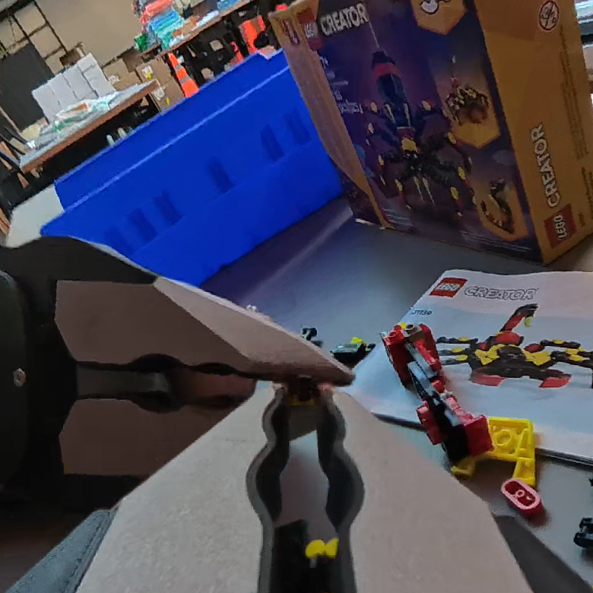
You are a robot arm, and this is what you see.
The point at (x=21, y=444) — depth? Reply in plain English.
The range from the camera to the point at (x=21, y=444) is 201 mm.
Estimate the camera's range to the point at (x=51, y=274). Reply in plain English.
Measured from the camera, the point at (x=51, y=274) is 205 mm away.
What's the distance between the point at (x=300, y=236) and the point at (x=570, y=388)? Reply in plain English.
The estimated distance from the point at (x=570, y=388) to the point at (x=300, y=236) is 311 mm.
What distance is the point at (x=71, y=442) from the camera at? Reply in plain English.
The z-distance from the camera to the point at (x=71, y=442) is 196 mm.
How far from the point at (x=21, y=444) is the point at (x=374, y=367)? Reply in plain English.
As the crow flies, the point at (x=374, y=367) to the point at (x=21, y=444) is 163 mm.
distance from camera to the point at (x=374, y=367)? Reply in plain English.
The range from the camera to the point at (x=374, y=367) is 298 mm.
